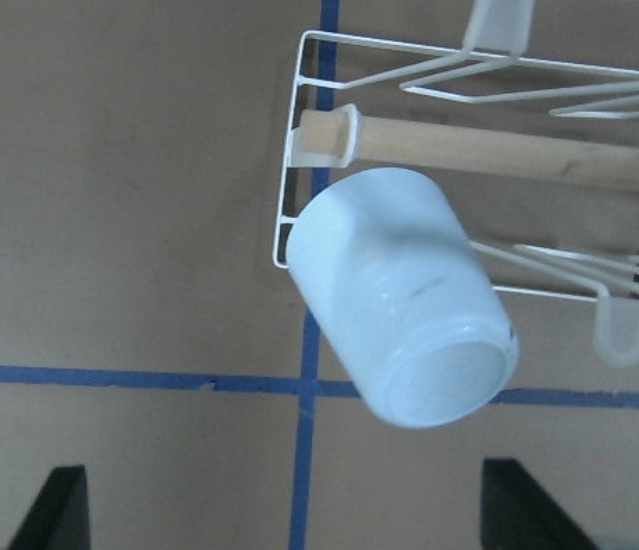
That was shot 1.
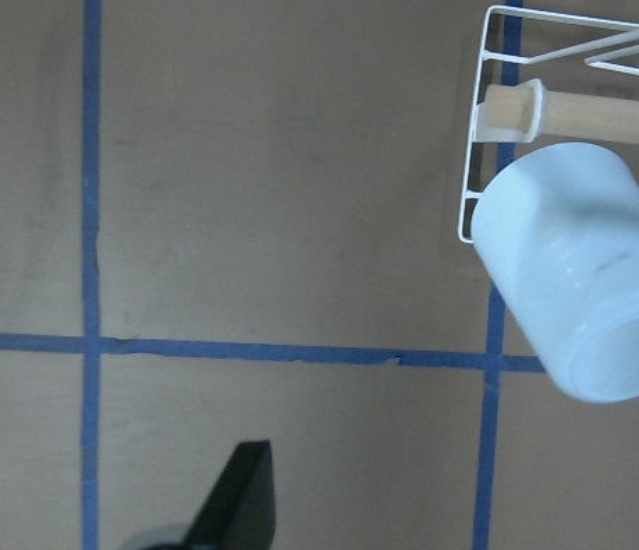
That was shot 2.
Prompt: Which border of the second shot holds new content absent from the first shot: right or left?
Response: left

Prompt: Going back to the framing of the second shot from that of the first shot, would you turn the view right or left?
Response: left

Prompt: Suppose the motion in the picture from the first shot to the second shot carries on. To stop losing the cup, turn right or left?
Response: right

